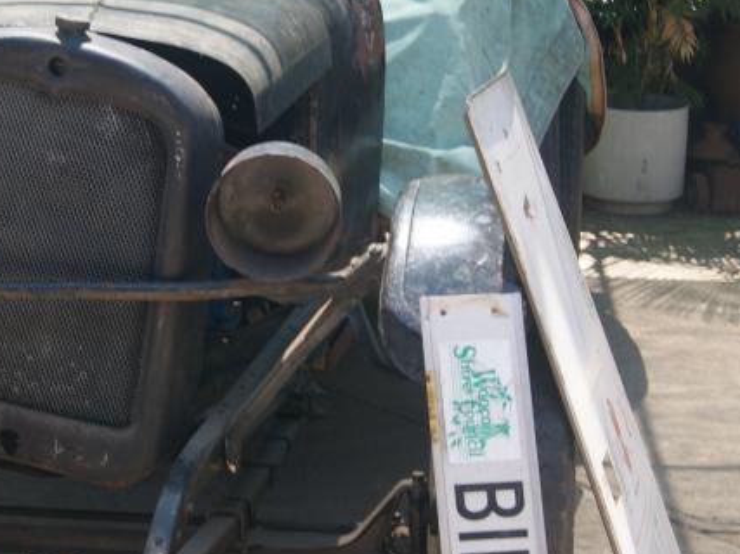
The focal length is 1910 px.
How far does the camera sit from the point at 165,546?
348 centimetres

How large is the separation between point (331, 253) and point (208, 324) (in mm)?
750

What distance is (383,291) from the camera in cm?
353

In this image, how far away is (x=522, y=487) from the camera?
313 centimetres

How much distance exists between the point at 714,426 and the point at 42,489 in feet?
6.51

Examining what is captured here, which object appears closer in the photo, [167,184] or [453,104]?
[167,184]

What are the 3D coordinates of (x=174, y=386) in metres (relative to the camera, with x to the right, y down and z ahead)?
(-0.39, 0.22, 3.78)

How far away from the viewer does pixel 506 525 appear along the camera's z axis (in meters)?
3.13

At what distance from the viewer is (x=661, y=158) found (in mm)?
8129

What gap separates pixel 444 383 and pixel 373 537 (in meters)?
0.66

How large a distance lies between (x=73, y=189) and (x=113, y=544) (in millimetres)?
692

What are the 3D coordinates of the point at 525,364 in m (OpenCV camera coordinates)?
(0.26, 0.14, 3.17)

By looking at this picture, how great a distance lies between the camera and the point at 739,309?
686cm

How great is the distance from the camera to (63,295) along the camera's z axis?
350cm

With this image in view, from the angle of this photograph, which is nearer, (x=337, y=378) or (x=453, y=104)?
(x=453, y=104)

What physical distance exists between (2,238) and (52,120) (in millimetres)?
255

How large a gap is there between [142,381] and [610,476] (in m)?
1.01

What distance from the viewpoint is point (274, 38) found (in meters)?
4.01

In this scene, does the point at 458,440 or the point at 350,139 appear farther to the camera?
the point at 350,139

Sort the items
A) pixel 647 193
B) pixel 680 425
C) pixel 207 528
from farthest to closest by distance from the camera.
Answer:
pixel 647 193, pixel 680 425, pixel 207 528

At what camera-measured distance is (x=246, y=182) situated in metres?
3.42

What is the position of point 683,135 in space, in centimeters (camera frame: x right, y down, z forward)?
(133, -60, 816)

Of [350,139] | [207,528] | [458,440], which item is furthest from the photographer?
[350,139]
